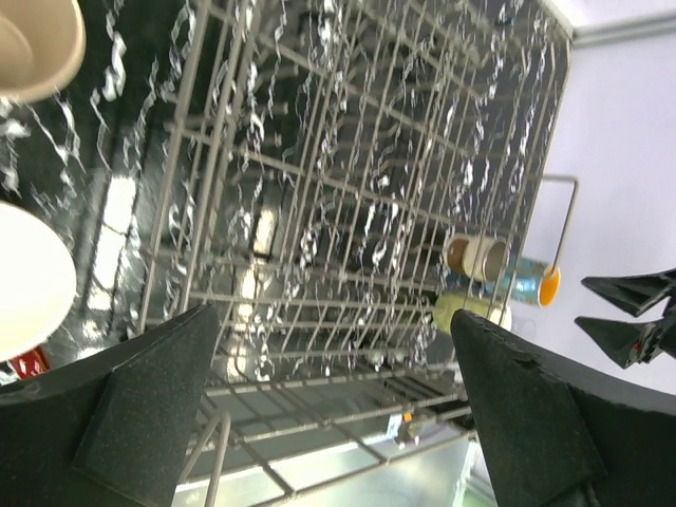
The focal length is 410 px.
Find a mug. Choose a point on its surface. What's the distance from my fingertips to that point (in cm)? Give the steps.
Where the fingertips would meet: at (334, 310), depth: about 14.9 cm
Mug: at (536, 285), depth: about 71.9 cm
Forward = object depth - fingertip depth = 71.9 - 14.9 = 57.0 cm
Right of the fingertips: about 34.7 cm
Down from the fingertips: about 3.0 cm
Distance = sqrt(forward^2 + right^2 + down^2) = sqrt(57.0^2 + 34.7^2 + 3.0^2) = 66.8 cm
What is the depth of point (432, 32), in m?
0.568
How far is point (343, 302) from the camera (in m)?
0.574
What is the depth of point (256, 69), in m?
0.434
